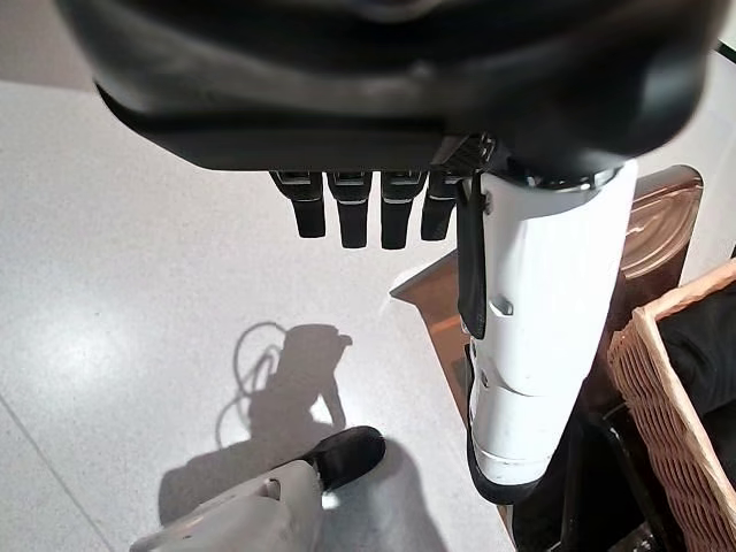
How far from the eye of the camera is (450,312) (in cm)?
62.8

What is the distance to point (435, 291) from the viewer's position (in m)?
0.620

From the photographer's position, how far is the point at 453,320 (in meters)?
0.625
